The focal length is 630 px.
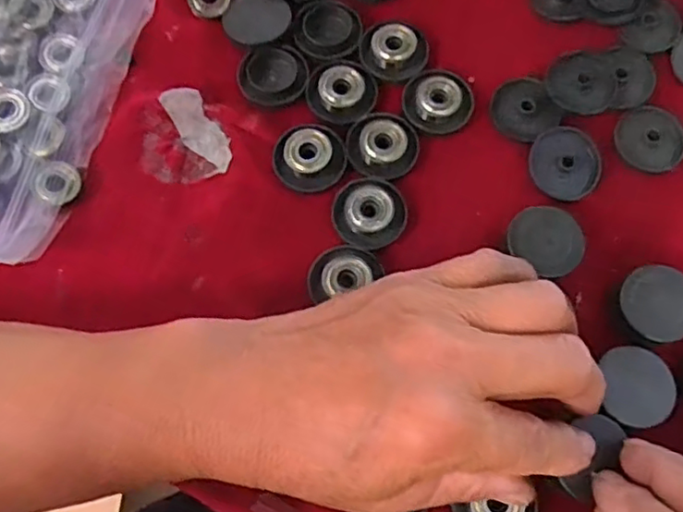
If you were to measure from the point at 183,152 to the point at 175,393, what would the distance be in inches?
5.30

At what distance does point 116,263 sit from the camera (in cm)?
27.7

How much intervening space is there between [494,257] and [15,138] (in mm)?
217

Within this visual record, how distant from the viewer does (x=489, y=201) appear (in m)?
0.293

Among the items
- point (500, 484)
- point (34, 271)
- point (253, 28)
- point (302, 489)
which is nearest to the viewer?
point (302, 489)

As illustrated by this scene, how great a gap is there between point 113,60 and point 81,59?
0.046ft

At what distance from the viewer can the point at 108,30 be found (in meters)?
0.314

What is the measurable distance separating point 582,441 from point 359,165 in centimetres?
15.1

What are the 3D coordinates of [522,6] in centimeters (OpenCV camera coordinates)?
(9.2, -12.5, 32.1)

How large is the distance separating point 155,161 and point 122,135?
21 mm

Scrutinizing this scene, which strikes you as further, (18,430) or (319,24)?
(319,24)

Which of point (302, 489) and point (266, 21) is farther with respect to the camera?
point (266, 21)

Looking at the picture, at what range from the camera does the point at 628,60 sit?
1.007ft

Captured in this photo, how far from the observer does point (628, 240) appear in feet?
0.947

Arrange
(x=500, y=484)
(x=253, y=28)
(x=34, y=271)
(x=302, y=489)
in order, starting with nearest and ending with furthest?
(x=302, y=489), (x=500, y=484), (x=34, y=271), (x=253, y=28)

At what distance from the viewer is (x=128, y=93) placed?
307 mm

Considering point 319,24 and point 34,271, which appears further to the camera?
point 319,24

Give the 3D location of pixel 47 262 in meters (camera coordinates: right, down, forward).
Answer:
(-0.127, 0.003, 0.274)

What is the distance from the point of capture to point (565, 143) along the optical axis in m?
0.291

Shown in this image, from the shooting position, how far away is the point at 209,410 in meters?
0.200

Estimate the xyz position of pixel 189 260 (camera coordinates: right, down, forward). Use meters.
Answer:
(-0.067, 0.002, 0.278)

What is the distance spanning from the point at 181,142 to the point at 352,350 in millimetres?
150

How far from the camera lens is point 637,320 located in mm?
260
